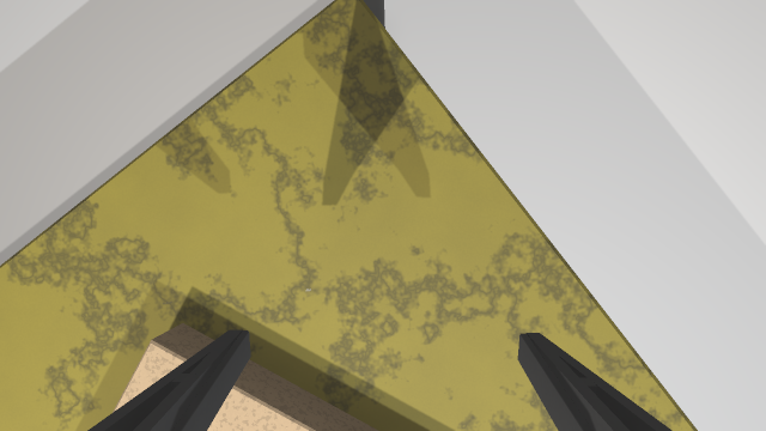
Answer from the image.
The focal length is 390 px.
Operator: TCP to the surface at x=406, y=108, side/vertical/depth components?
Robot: Right by 0.009 m, then up by 0.068 m, then forward by 0.075 m
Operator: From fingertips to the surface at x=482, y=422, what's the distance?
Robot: 0.090 m
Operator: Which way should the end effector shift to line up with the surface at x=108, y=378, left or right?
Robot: Left
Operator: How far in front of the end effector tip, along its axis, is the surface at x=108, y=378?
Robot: 0.053 m
